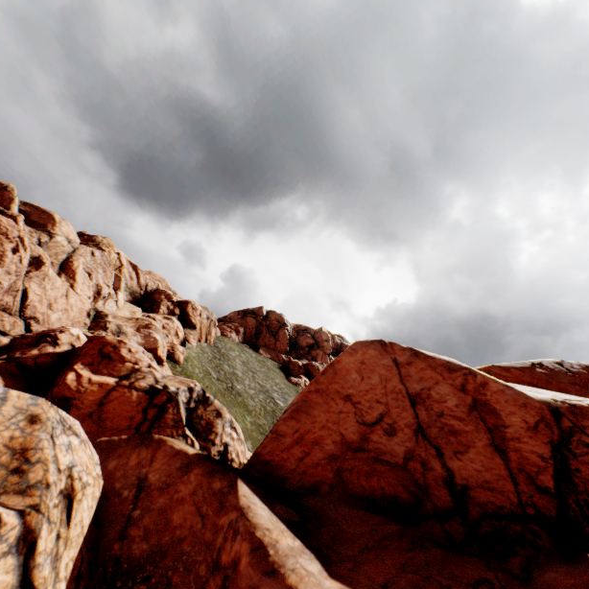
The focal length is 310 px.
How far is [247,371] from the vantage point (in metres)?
50.8

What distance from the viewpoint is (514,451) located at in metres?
15.3

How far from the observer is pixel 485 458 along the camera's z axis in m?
15.7

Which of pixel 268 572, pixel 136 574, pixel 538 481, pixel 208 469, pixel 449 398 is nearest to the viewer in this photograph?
pixel 268 572

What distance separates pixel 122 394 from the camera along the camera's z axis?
1538 cm

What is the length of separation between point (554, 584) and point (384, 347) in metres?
13.5

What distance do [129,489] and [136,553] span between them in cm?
215

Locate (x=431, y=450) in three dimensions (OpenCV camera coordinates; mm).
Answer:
(7554, 8671, 16762)

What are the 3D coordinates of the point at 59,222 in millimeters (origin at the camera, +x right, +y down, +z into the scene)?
(-18091, -5498, 23861)

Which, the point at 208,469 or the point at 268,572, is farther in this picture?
the point at 208,469

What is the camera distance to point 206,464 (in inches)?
468

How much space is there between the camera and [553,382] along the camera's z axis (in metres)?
24.4

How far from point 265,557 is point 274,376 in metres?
49.8

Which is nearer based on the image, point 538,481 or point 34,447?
point 34,447

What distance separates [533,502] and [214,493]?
14591mm

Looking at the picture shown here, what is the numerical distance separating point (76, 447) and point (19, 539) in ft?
9.62

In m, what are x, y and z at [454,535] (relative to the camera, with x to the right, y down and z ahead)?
(7.54, 11.44, 14.25)

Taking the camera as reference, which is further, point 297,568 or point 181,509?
point 181,509

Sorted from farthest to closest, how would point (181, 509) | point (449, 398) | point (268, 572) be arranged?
point (449, 398), point (181, 509), point (268, 572)

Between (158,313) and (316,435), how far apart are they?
33393mm

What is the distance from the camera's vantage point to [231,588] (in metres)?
7.92

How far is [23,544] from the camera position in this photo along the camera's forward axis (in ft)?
21.8

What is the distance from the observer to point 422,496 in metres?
15.4
